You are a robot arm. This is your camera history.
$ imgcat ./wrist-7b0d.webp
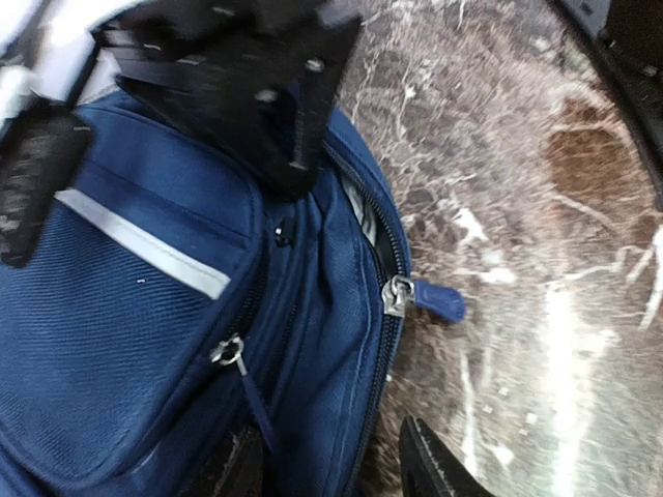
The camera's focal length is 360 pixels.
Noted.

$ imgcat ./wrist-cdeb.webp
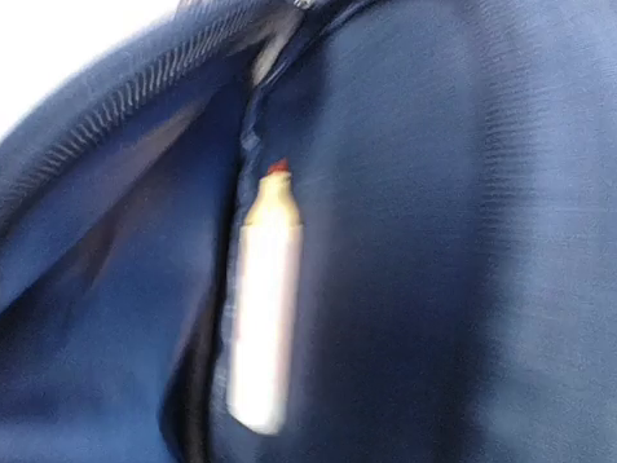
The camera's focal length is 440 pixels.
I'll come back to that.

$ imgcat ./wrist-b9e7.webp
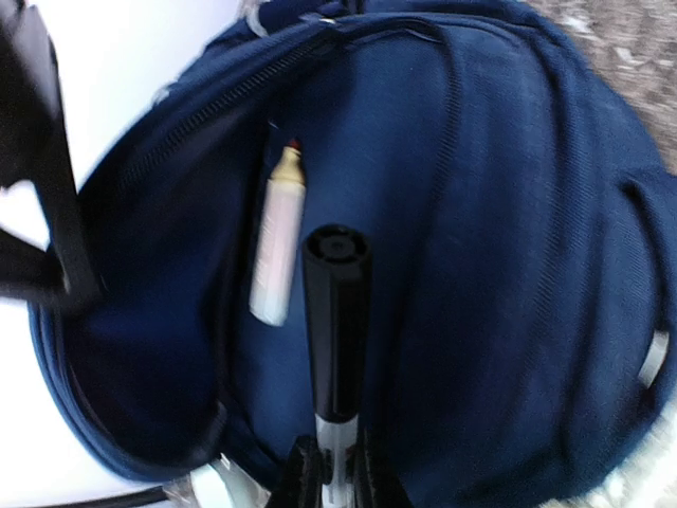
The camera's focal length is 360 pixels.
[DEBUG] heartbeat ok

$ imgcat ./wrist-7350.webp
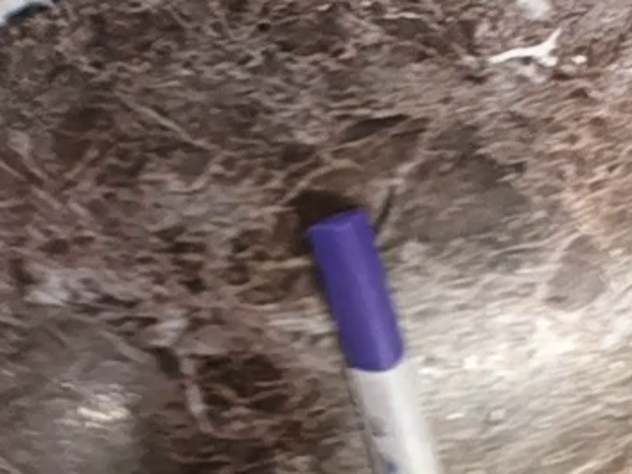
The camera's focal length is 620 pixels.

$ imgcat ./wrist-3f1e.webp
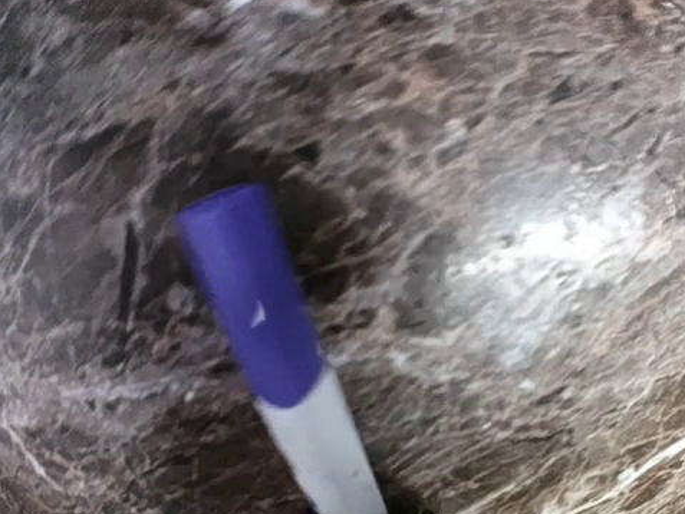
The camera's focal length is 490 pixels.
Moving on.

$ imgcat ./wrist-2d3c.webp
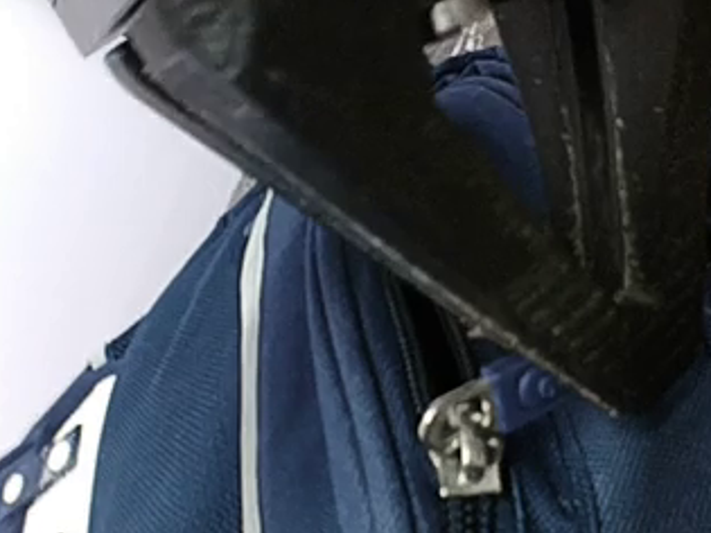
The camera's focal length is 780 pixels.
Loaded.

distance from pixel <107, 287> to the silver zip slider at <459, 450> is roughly 55.8 centimeters
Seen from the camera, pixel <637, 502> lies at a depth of 9.1 centimeters.
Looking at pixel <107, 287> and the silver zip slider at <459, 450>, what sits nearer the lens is the silver zip slider at <459, 450>.
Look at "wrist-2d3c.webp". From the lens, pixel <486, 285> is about 7.5 centimeters away.
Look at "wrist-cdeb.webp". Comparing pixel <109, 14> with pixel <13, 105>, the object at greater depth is pixel <109, 14>.
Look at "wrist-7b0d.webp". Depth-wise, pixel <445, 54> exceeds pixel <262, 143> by 9.1 centimeters.
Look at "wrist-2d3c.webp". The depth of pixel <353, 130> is 5.8 centimeters.
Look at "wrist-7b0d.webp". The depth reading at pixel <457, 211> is 16.2 centimeters.
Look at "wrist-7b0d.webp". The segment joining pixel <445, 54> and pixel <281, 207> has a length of 16.2 centimeters.
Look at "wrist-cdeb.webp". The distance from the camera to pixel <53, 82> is 45.6 centimeters.
